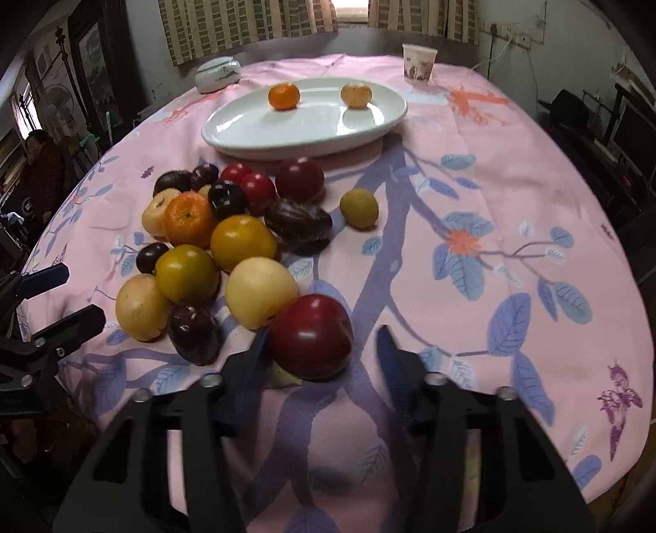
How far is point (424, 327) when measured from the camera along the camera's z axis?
0.130 meters

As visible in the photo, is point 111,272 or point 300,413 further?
point 111,272

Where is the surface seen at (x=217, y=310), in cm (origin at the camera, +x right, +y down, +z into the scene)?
(-6.5, 2.6, 14.2)

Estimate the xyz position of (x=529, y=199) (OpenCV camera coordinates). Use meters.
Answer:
(0.196, -0.066, 0.176)

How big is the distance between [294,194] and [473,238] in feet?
0.447

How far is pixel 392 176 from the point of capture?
0.209m

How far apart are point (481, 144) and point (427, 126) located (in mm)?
73

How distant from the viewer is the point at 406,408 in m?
0.071

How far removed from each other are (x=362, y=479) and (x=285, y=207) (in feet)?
0.500

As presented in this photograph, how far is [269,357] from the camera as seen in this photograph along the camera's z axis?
4.39 inches

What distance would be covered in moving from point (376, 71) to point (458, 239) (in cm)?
51.4

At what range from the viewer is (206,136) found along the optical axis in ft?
0.764

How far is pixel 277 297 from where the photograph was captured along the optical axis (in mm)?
122

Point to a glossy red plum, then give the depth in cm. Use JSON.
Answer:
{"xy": [310, 336], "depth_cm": 10.2}

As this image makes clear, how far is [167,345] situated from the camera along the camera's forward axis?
0.431 feet

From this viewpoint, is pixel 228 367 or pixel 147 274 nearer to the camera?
pixel 228 367

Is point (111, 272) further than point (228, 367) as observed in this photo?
Yes

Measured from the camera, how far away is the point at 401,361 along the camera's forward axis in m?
0.090
